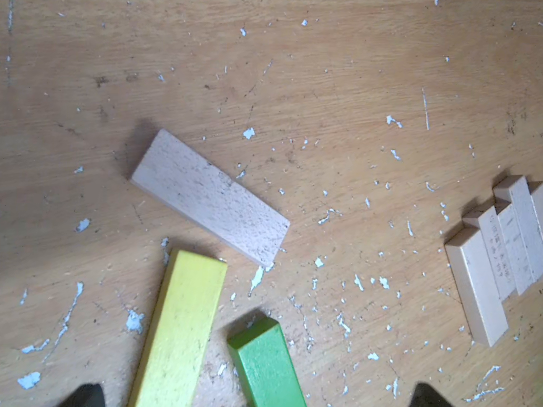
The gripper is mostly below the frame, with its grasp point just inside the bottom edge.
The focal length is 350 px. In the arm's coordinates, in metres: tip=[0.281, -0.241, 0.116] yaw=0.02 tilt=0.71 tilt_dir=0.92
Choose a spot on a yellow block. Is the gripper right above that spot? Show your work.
Yellow block: pixel (176, 347)
Going straight down, the gripper lands at: (160, 321)
Offset right in the picture ≈ 0.009 m
Offset up in the picture ≈ -0.013 m
Picture right, in the arm's axes = (cos(yaw), sin(yaw)) = (cos(0.02), sin(0.02)) = (1.000, 0.020)
Picture up, in the arm's axes = (-sin(yaw), cos(yaw)) = (-0.020, 1.000)
Move = offset right × picture right + offset up × picture up = 0.009 × (1.000, 0.020) + (-0.013) × (-0.020, 1.000) = (0.009, -0.013) m
New position = tip + move = (0.281, -0.241) + (0.009, -0.013) = (0.290, -0.254) m
Length of the move = √(0.009² + (-0.013)²) = 0.016 m
Lined up (within 0.02 m)? 0.016 < 0.02, so yes
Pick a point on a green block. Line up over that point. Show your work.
Green block: pixel (268, 379)
Going straight down, the gripper lands at: (160, 321)
Offset right in the picture ≈ 0.062 m
Offset up in the picture ≈ -0.037 m
Picture right, in the arm's axes = (cos(yaw), sin(yaw)) = (cos(0.02), sin(0.02)) = (1.000, 0.020)
Picture up, in the arm's axes = (-sin(yaw), cos(yaw)) = (-0.020, 1.000)
Move = offset right × picture right + offset up × picture up = 0.062 × (1.000, 0.020) + (-0.037) × (-0.020, 1.000) = (0.063, -0.036) m
New position = tip + move = (0.281, -0.241) + (0.063, -0.036) = (0.344, -0.277) m
Length of the move = √(0.063² + (-0.036)²) = 0.073 m
Lined up already (within 0.02 m)? 0.073 ≥ 0.02, so no
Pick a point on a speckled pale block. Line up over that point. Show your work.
Speckled pale block: pixel (212, 197)
Going straight down, the gripper lands at: (160, 321)
Offset right in the picture ≈ 0.027 m
Offset up in the picture ≈ 0.059 m
Picture right, in the arm's axes = (cos(yaw), sin(yaw)) = (cos(0.02), sin(0.02)) = (1.000, 0.020)
Picture up, in the arm's axes = (-sin(yaw), cos(yaw)) = (-0.020, 1.000)
Move = offset right × picture right + offset up × picture up = 0.027 × (1.000, 0.020) + 0.059 × (-0.020, 1.000) = (0.026, 0.060) m
New position = tip + move = (0.281, -0.241) + (0.026, 0.060) = (0.307, -0.181) m
Length of the move = √(0.026² + 0.060²) = 0.065 m
Lined up already (within 0.02 m)? 0.065 ≥ 0.02, so no
